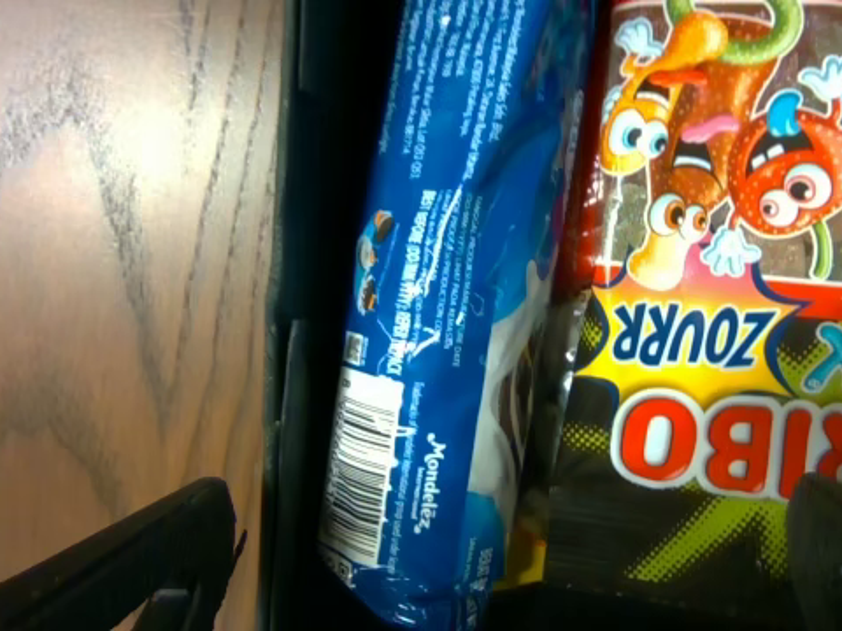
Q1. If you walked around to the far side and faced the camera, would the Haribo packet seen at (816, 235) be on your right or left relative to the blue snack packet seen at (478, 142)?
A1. left

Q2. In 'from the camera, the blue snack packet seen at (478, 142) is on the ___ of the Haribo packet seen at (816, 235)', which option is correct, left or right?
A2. left

